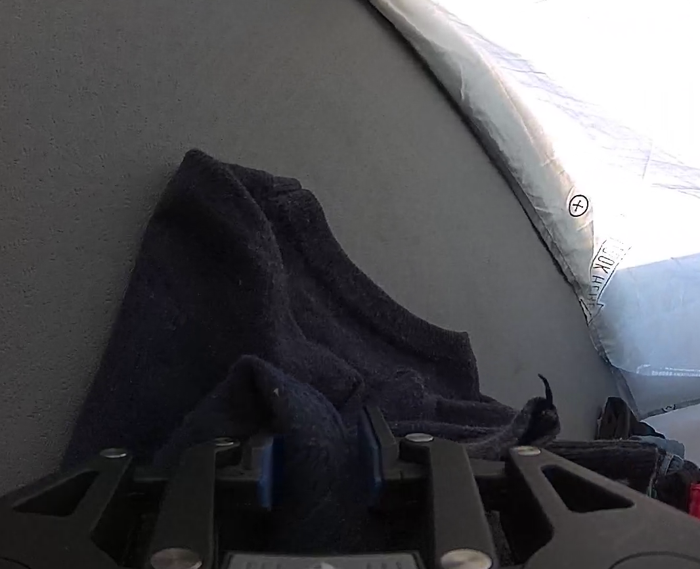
Prompt: Less than 30 centimeters from the camera: is that where the surface at 115,190 is?
Response: yes

Prompt: the dark navy knit garment seen at 269,298 vs the surface at 670,240, which is further away
Response: surface at 670,240

Prompt: Camera-to-surface at 54,115 range in cm? A rough figure will do. Just the number.
Response: 17

Prompt: In this picture, how far from the camera is the surface at 639,142 in cm? A rough figure will do. Just the number.
Response: 41

Prompt: What's the camera's distance to the surface at 131,338 in cm? A rough figure will do. Just the number.
Response: 17

